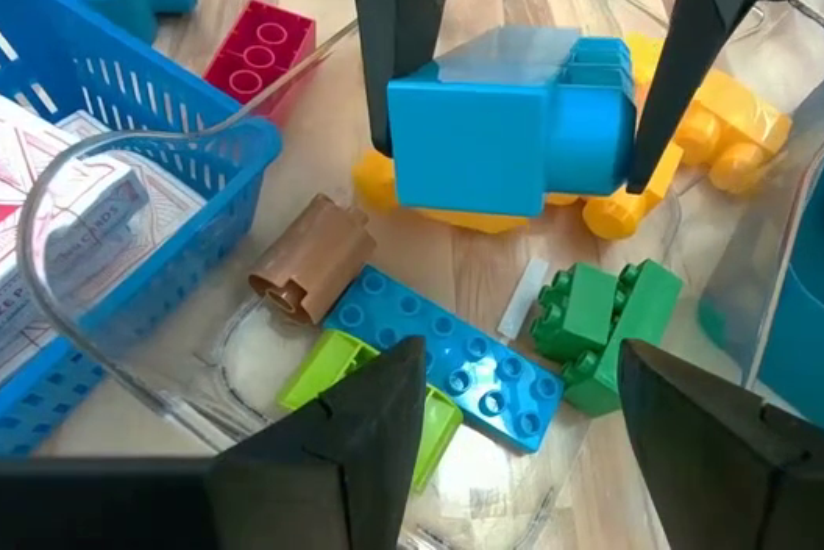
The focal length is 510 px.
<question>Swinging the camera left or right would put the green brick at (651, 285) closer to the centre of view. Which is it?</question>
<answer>right</answer>
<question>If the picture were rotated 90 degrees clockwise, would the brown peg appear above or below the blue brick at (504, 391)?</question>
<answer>above</answer>
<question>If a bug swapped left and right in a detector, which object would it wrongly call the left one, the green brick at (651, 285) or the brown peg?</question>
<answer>the green brick</answer>
